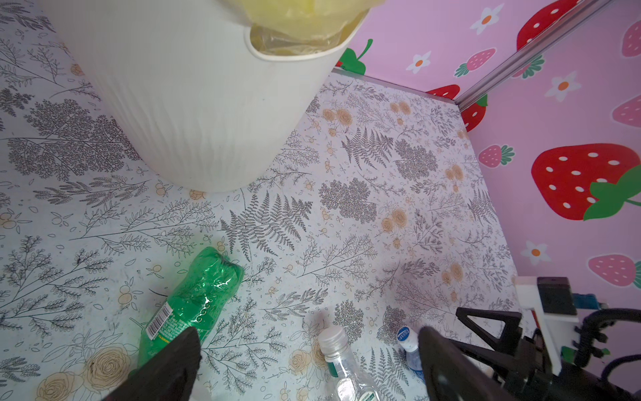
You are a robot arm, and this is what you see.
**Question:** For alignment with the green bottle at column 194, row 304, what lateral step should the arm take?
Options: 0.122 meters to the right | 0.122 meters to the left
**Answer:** 0.122 meters to the left

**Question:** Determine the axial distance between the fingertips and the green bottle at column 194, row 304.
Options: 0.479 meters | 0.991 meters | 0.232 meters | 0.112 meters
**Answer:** 0.112 meters

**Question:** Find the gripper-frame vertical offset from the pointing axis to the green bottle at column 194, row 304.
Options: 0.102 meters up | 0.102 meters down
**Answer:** 0.102 meters down

